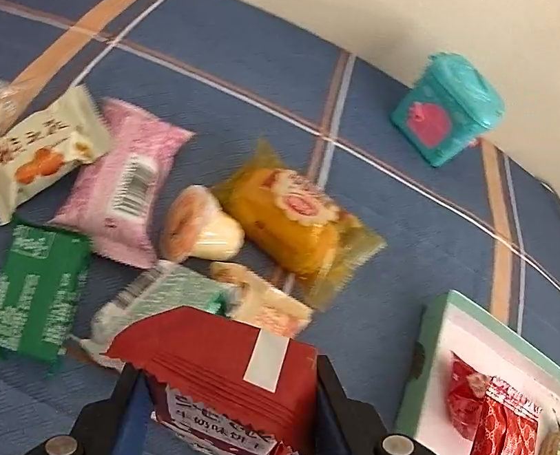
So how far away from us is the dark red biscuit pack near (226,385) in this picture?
I'd estimate 0.090 metres.
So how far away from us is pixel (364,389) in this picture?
I'd estimate 0.261 metres.
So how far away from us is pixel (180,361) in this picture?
I'd estimate 0.093 metres.
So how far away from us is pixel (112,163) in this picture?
I'd estimate 0.227 metres.
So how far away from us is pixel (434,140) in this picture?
I'd estimate 0.387 metres.
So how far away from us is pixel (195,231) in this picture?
I'd estimate 0.226 metres.
